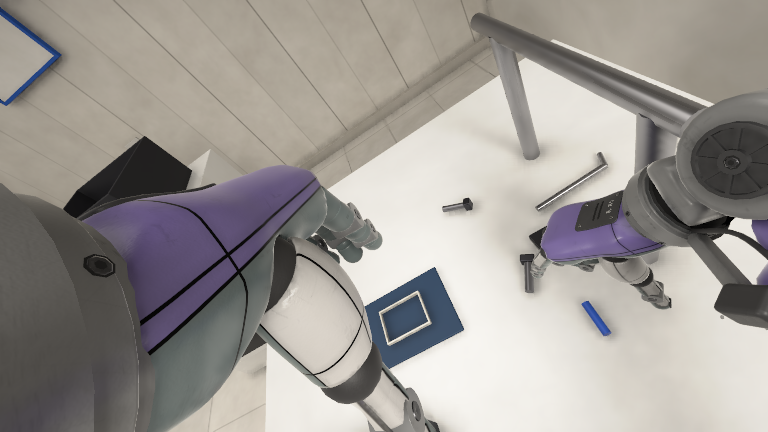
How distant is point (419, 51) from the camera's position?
2424 millimetres

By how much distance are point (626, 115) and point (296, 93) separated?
2266 mm

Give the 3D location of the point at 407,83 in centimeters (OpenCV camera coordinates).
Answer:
(18.6, -104.9, 256.1)

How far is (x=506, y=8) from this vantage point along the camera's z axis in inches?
83.04

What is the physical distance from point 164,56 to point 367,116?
141.1cm

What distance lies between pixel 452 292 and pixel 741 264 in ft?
1.097

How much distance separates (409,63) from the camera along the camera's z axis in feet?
8.083

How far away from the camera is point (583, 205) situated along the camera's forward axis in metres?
0.305

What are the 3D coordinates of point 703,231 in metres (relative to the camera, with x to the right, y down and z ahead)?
(0.207, 0.010, 0.210)

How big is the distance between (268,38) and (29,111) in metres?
1.590

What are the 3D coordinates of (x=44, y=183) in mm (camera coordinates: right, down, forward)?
(-2496, -239, 2378)

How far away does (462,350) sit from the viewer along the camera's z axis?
1.498 ft

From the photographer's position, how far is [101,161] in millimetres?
2376

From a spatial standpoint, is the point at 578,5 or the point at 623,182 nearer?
the point at 623,182

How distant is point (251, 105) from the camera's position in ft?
7.807

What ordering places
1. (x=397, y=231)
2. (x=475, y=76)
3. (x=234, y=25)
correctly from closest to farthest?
1. (x=397, y=231)
2. (x=234, y=25)
3. (x=475, y=76)

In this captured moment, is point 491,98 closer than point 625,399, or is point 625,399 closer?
point 625,399

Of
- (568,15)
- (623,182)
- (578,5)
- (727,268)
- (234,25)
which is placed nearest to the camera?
(727,268)

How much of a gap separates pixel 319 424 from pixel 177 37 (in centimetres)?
239.4

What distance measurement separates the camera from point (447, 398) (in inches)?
16.97

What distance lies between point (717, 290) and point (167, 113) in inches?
110.69

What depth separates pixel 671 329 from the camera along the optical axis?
1.173 feet

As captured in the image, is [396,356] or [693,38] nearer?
[396,356]
